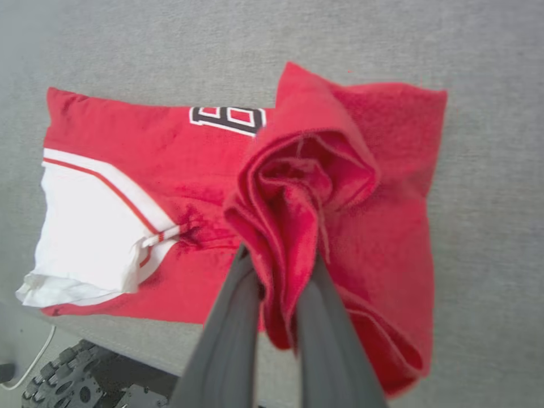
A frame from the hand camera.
Q: What is the Euclidean distance between the garment located at (151, 153) and point (245, 44)? Roughly is fine.
A: Approximately 12 centimetres.
Q: what is distance between point (149, 52) and point (494, 391)
Roughly is fine.
A: Approximately 35 centimetres.
Q: Please report the distance between the lens and point (245, 44). Roughly is fine.
A: Approximately 22 centimetres.
Q: dist point (396, 16) to point (451, 38)? Roughly is fine.
A: Approximately 4 centimetres.
Q: depth check: point (494, 391) beyond the garment located at (151, 153)?
A: No.
